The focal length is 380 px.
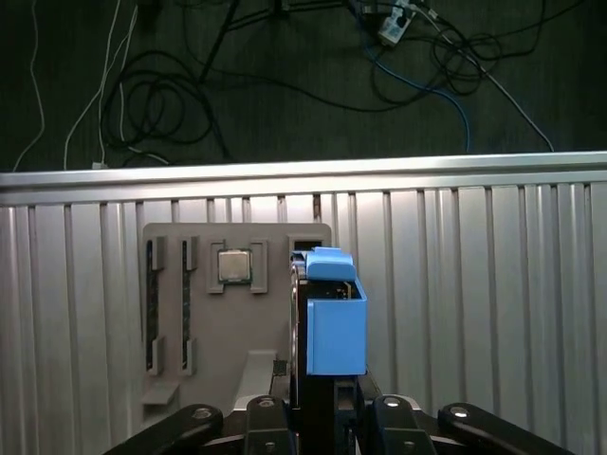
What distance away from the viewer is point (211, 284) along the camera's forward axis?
404 mm

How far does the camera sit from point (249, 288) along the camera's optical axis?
1.349ft

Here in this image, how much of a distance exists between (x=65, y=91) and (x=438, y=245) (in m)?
1.36

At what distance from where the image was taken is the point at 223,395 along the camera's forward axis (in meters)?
0.41

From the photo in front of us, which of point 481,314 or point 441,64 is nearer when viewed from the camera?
point 481,314

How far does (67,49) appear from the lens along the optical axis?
1259mm

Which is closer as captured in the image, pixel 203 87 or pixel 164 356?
pixel 164 356

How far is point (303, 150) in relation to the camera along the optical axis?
4.134ft

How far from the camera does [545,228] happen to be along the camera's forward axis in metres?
0.43

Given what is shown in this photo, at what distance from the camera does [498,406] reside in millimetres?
430

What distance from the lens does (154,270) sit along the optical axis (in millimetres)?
397

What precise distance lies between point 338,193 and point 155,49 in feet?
3.76

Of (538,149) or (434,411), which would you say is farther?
(538,149)

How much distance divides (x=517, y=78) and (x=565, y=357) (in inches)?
46.48

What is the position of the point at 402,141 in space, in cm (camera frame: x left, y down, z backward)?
(-33.7, -31.0, -127.3)

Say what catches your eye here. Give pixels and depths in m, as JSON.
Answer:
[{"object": "chip", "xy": [232, 265], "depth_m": 0.401}, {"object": "disk", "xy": [333, 312], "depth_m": 0.118}, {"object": "grey fixture tray", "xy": [242, 322], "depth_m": 0.413}]

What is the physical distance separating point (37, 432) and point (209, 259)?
0.28 metres

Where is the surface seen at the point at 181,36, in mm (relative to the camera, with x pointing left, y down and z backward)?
(412, -664, -1256)
